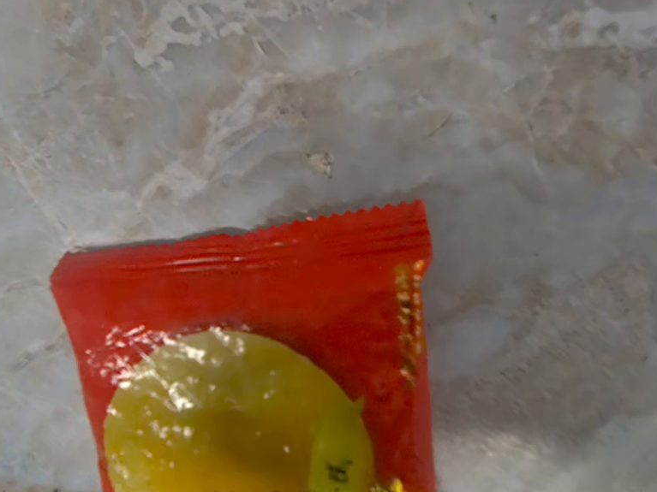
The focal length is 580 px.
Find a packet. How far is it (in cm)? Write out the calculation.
Position in the image: (247, 344)
Edge pixels: (103, 490), (430, 441)
Apparent size = sqrt((430 - 103)**2 + (490 - 441)**2) = 331 px
Real size ~ 7.4 cm
Depth = focal length * real size / apparent size = 580 * 7.4 / 331 = 13.0 cm
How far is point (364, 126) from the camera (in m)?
0.13
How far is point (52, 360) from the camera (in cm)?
14.4
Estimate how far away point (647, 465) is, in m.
0.13
